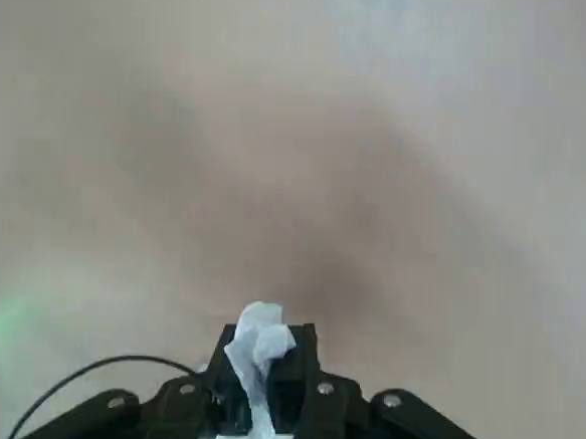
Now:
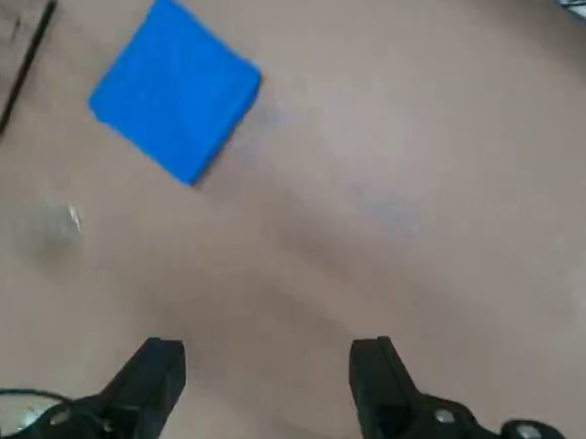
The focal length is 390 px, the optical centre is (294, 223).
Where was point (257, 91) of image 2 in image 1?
out of view
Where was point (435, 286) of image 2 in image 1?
[429, 126]
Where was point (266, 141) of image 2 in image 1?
out of view
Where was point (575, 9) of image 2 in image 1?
out of view
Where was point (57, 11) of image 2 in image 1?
out of view
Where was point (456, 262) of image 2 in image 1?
[478, 85]
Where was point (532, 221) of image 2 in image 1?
out of view
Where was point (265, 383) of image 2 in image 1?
[145, 238]
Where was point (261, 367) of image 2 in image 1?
[140, 214]
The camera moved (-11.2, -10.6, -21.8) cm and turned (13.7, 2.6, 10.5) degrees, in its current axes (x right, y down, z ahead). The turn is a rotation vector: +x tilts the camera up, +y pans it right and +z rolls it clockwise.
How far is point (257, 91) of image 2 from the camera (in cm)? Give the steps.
Match in image 1: out of view, so can't triangulate
Depth by eye ≈ 52.7 cm
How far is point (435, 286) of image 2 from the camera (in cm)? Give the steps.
Match in image 1: (429, 126)
Lens distortion: small
Corrected for the turn = (429, 126) rotated by (-13.7, -2.6, -10.5) degrees = (395, 201)
Parallax in y = 201 − 286 = -85 px
Pixels from centre = 201 − 223 = -22 px
Depth = (focal length × move down − pixels from centre × move ahead) ÷ parallax = (390 × (-10.6) − (-22) × (-21.8)) ÷ (-85) = (-4134 − 479.6) ÷ (-85) = -4613.6 ÷ (-85) = 54.3 cm
